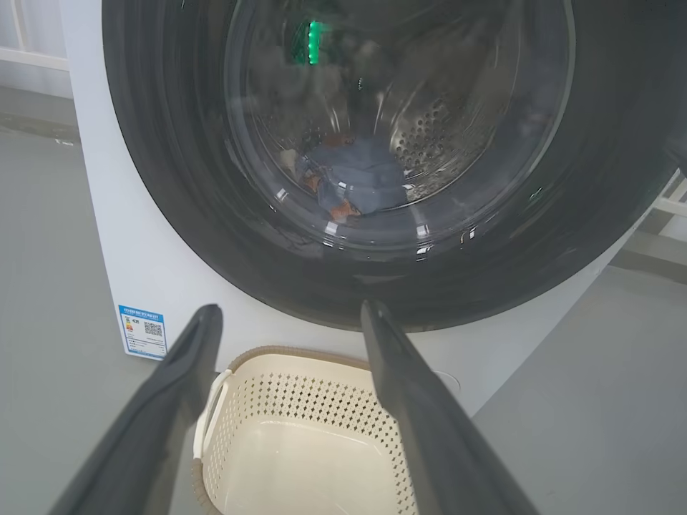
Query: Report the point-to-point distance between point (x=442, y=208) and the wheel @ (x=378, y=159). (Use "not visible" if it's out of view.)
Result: not visible
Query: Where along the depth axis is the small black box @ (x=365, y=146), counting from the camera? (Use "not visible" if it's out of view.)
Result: not visible
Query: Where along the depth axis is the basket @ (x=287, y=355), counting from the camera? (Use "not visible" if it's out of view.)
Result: Around 47.9 cm.
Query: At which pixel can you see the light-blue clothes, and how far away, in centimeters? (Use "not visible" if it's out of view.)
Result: (x=359, y=178), 45.6 cm
